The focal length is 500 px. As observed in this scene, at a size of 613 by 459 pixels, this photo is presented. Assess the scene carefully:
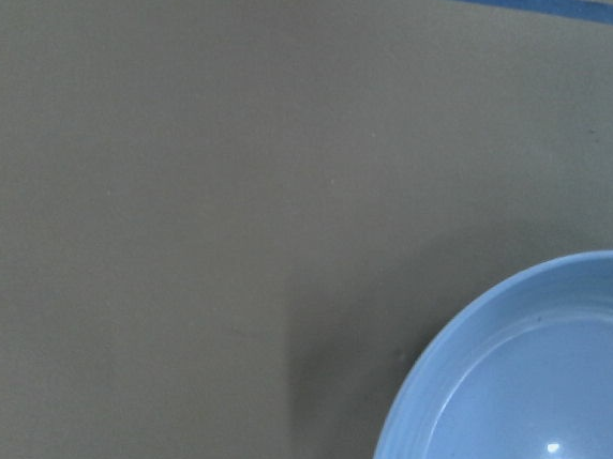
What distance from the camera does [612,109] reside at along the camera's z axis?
0.223 m

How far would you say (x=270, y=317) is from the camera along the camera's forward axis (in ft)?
0.629

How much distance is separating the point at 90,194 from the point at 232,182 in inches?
2.04

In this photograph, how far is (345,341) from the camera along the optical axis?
195 mm

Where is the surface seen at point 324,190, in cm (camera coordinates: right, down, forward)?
(0.7, -1.5, 20.0)

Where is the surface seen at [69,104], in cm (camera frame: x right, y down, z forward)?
(-8.8, -4.7, 18.9)

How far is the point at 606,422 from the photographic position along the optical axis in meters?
0.198

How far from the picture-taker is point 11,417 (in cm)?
17.5

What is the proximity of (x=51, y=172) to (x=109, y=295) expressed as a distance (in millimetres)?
50

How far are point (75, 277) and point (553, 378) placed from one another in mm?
189

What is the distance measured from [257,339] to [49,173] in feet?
0.322

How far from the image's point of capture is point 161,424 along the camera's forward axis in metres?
0.182

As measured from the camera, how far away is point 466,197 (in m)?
0.208

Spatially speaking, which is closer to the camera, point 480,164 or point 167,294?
point 167,294

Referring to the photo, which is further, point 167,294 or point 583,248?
point 583,248

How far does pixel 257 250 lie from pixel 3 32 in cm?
12.3

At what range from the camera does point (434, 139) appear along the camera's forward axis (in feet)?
0.684

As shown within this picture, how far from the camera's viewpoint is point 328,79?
20.4cm

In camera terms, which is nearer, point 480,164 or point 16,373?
point 16,373

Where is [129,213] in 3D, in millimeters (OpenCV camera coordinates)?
(-66, -6, 188)

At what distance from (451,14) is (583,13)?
65 mm
